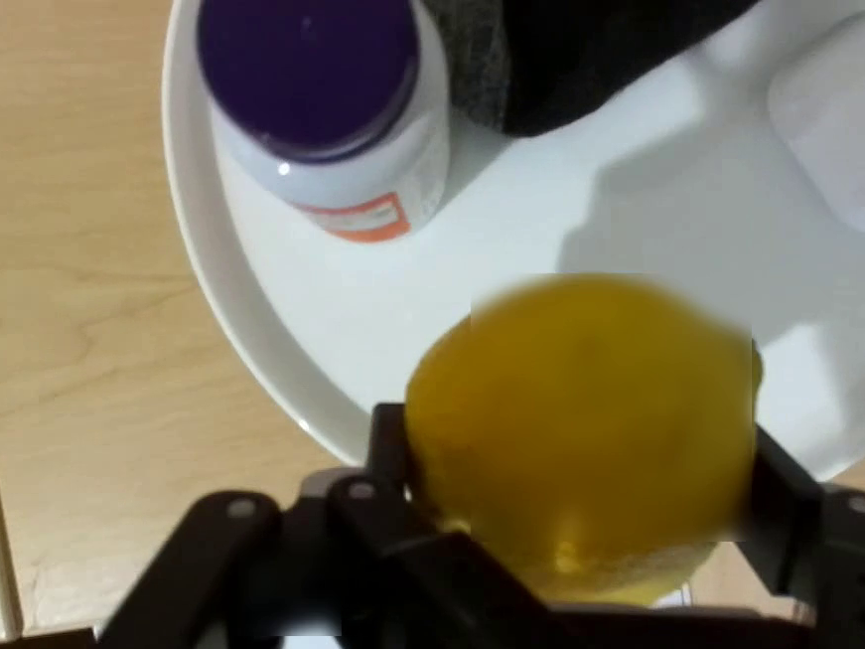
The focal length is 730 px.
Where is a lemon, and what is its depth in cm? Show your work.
Position in the image: (584, 387)
Edge pixels: (405, 429), (755, 447)
Size in pixels = √((755 - 405)² + (447 - 429)²) = 350 px
Real size ≈ 6.8 cm
Depth = focal length · real size / size in pixels = 730 · 6.8 / 350 = 14.2 cm
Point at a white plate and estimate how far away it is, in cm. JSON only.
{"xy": [531, 225], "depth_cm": 23.8}
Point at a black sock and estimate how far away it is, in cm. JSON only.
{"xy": [584, 60], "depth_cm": 21.5}
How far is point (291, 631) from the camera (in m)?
0.117
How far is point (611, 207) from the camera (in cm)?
23.7
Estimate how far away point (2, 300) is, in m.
0.245
